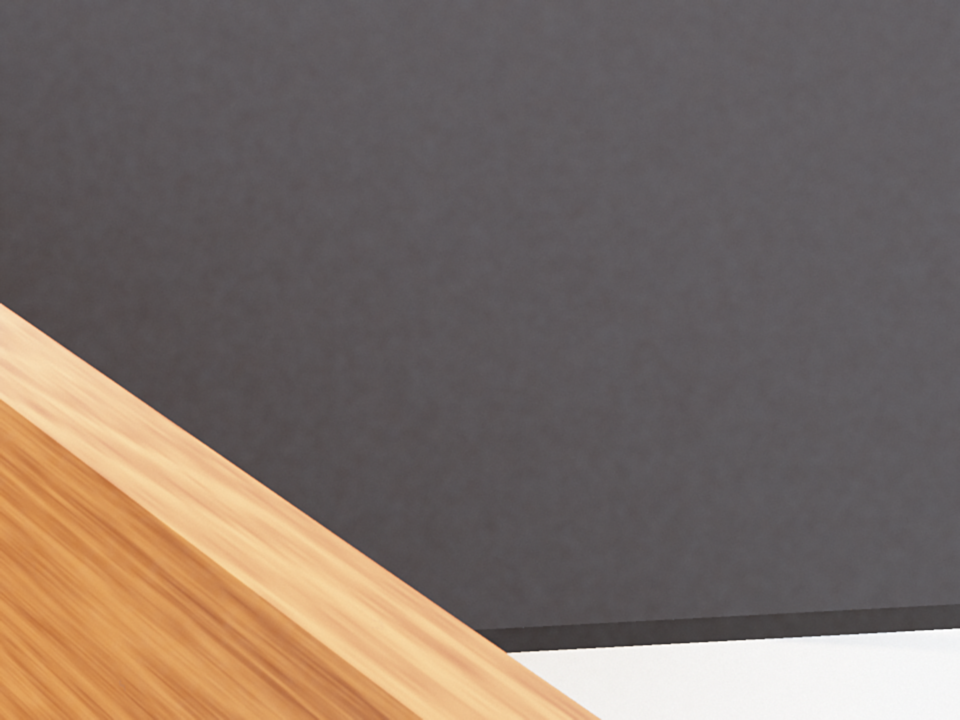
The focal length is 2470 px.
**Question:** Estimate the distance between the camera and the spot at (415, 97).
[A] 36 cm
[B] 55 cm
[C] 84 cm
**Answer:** C

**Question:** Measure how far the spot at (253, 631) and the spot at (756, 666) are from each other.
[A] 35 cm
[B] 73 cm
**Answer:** B

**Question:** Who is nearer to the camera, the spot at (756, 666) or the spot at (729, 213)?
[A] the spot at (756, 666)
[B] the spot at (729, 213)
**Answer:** B

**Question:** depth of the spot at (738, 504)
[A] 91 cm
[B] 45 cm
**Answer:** A

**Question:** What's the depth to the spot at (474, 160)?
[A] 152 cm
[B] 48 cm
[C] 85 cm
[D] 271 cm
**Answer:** C

